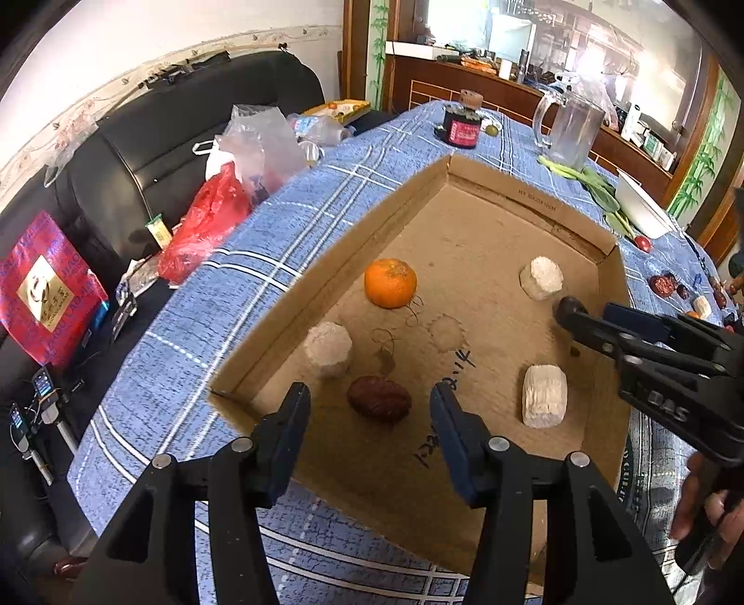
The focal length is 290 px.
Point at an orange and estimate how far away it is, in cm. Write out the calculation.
Location: (391, 282)
Opposite edges: (363, 284), (417, 284)
Size in pixels = 417 - 363 = 54 px
Actual size: about 3.2 cm
Depth = focal length * actual size / size in pixels = 290 * 3.2 / 54 = 17.2 cm
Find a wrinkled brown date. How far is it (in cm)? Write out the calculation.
Location: (378, 399)
Opposite edges: (349, 386), (409, 412)
Size in pixels = sqrt((409 - 349)^2 + (412 - 386)^2) = 65 px
Actual size: about 3.3 cm
Depth = focal length * actual size / size in pixels = 290 * 3.3 / 65 = 14.7 cm
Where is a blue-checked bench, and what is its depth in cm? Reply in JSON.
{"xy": [261, 261], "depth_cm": 19.2}
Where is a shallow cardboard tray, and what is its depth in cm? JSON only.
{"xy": [469, 204], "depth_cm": 26.4}
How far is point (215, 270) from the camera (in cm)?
19.1
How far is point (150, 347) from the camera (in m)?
0.15
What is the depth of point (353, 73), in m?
1.04
